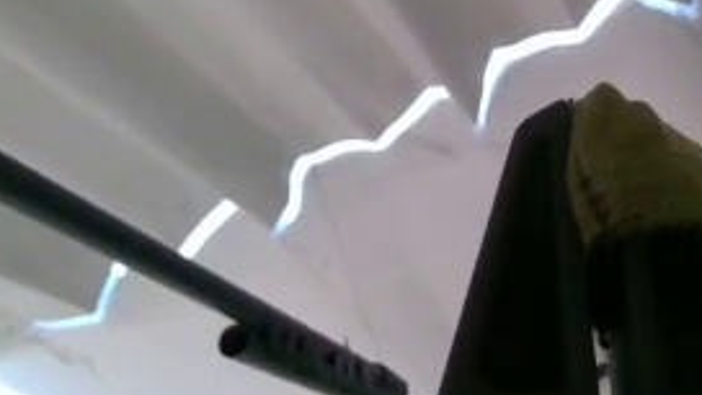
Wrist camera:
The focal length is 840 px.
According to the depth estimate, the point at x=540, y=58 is 1.45 m from the camera.
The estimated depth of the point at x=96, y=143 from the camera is 1.35 m.
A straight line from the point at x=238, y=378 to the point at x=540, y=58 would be 0.75 m long.
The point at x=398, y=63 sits 1.41 m from the camera.
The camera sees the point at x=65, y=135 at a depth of 1.33 m.
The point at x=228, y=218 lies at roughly 1.61 m from the camera.
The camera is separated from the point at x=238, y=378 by 1.47 m.
